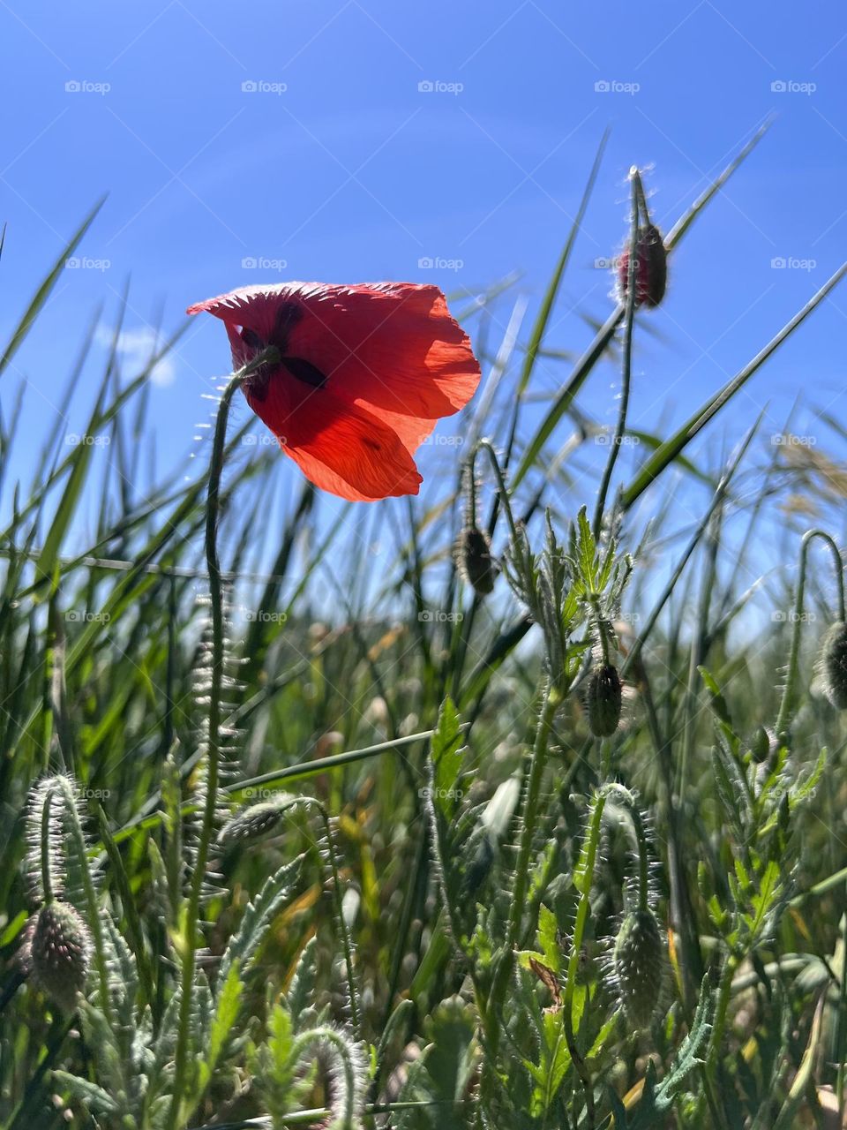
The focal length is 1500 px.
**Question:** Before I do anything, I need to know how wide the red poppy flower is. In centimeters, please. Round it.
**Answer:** ~5 centimeters

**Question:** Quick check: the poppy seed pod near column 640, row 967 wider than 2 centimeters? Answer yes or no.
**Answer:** no

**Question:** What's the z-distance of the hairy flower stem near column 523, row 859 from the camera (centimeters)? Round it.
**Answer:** ~26 centimeters

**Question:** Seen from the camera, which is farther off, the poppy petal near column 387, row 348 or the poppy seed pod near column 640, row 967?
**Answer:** the poppy petal

